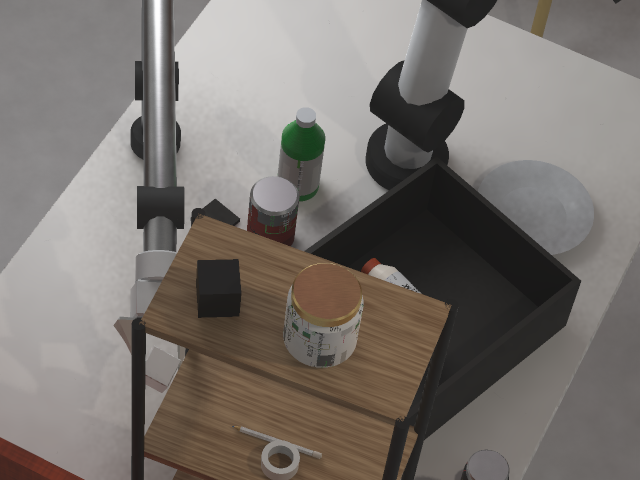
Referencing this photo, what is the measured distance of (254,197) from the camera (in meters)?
2.760

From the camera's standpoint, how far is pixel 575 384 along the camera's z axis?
361.7 cm

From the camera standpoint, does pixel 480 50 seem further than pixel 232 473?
Yes

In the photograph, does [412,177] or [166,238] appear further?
[412,177]

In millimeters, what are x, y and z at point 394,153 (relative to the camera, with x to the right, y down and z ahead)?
(117, -135, 2897)

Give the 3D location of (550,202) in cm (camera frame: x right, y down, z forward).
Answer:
(36.6, -6.0, 293.7)

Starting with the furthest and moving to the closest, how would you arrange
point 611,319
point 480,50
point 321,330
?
point 611,319, point 480,50, point 321,330

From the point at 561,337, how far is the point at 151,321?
918mm

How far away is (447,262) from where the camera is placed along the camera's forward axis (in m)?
2.852

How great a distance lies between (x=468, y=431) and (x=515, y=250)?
290mm

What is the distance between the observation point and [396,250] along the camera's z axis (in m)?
2.857

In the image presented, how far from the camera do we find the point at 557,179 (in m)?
2.952

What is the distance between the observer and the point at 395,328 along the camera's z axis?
6.833ft

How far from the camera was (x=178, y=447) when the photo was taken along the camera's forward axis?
2291mm

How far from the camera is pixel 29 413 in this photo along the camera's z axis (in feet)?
8.656

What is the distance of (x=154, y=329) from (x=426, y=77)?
84.8 centimetres

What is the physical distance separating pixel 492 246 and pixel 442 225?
106 millimetres
